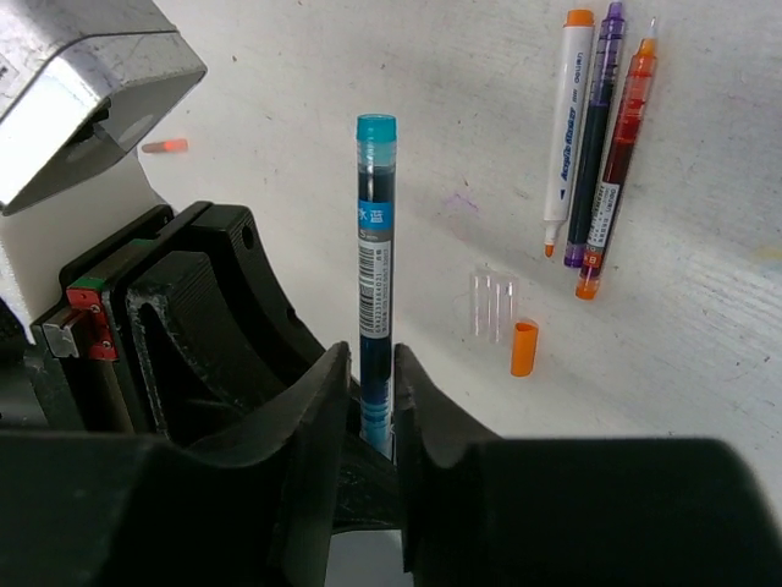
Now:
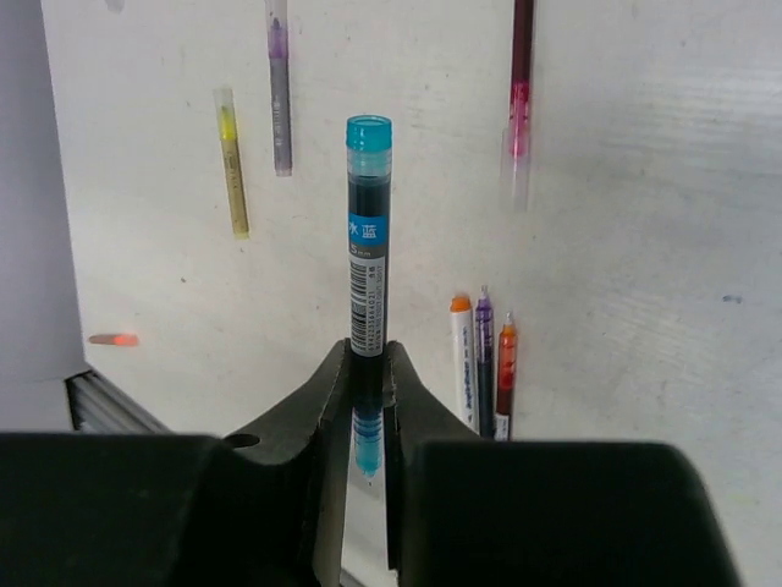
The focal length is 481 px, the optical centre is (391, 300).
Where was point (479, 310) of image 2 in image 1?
[608, 20]
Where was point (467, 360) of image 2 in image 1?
[574, 105]
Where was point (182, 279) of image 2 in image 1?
[233, 57]
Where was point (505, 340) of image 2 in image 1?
[640, 64]
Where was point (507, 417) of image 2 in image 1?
[618, 187]
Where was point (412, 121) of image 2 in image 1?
out of view
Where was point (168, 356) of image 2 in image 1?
[215, 159]
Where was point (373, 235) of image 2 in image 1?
moved
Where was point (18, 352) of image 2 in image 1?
hidden
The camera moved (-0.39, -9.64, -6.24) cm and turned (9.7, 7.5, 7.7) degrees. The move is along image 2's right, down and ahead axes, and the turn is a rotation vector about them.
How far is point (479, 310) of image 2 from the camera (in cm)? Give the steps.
In image 1: (608, 20)
Lens distortion: small
Corrected for the turn = (608, 20) rotated by (-9.7, -7.5, -7.7) degrees = (493, 110)
Parallax in y = 110 - 310 = -200 px
Pixels from centre = 110 - 300 = -190 px
Depth = (focal length × move down - pixels from centre × move ahead) / parallax = (481 × (-9.64) - (-190) × (-6.24)) / (-200) = (-4636.84 - 1185.6) / (-200) = -5822.44 / (-200) = 29.1 cm
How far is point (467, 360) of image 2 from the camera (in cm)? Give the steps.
In image 1: (574, 105)
Lens distortion: small
Corrected for the turn = (574, 105) rotated by (-9.7, -7.5, -7.7) degrees = (478, 183)
Parallax in y = 183 - 360 = -177 px
Pixels from centre = 183 - 300 = -117 px
Depth = (focal length × move down - pixels from centre × move ahead) / parallax = (481 × (-9.64) - (-117) × (-6.24)) / (-177) = (-4636.84 - 730.08) / (-177) = -5366.92 / (-177) = 30.3 cm
